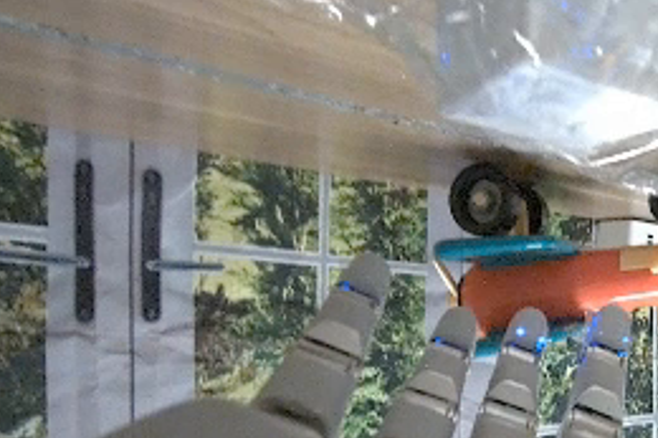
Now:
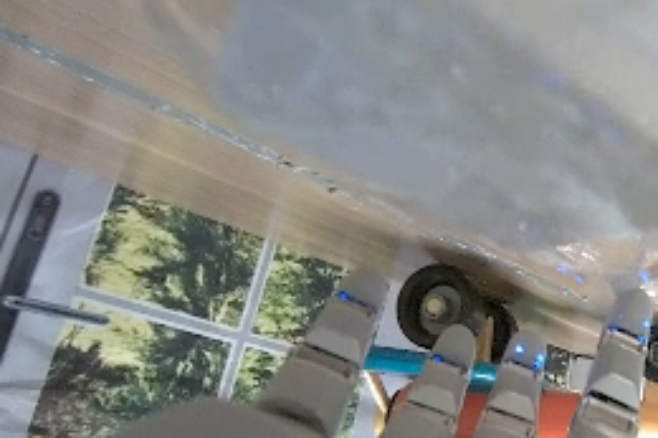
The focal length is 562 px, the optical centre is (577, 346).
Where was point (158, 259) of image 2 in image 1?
[244, 208]
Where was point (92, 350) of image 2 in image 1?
[219, 292]
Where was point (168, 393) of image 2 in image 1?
[281, 315]
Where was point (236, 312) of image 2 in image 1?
[314, 239]
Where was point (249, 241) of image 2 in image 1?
[308, 177]
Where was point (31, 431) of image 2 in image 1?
[197, 361]
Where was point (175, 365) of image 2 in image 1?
[281, 292]
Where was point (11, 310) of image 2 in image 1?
[154, 271]
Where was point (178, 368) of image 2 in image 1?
[283, 294]
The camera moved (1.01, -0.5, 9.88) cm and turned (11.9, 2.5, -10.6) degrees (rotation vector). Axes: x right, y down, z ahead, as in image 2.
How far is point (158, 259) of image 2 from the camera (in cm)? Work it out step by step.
Match in image 1: (244, 208)
Lens distortion: small, but non-square pixels can throw off triangulation
Depth by eye: about 45.9 cm
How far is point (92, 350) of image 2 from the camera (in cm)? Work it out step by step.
Match in image 1: (219, 292)
Lens distortion: small
Without the rotation = (219, 292) rotated by (-11.9, -2.5, 10.6) degrees = (193, 340)
Parallax in x = 193 - 92 = 101 px
Pixels from centre = 193 - 577 = -384 px
Depth = (focal length * move right - pixels from centre * move ahead) / parallax = (562 * 1.01 - (-384) * 9.88) / 101 = (567.62 - (-3793.92)) / 101 = 4361.54 / 101 = 43.2 cm
